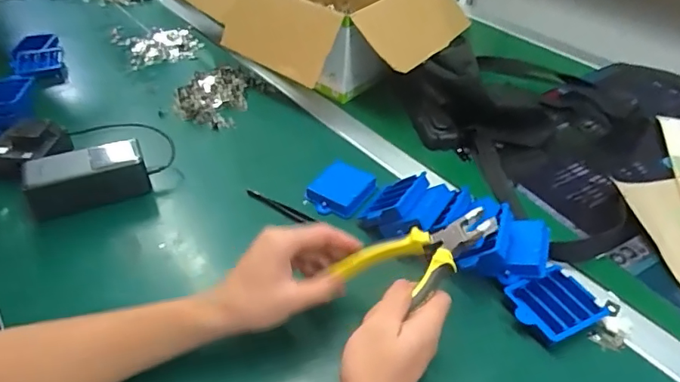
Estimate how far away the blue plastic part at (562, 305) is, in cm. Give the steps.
Endpoints: (505, 277), (573, 337)
Real size ≈ 8.4 cm
Apparent size = √((573 − 505)² + (337 − 277)²) = 91 px
Focal length ≈ 490 px
Distance = focal length × real size ÷ apparent size = 490 × 8.4 ÷ 91 = 45.2 cm
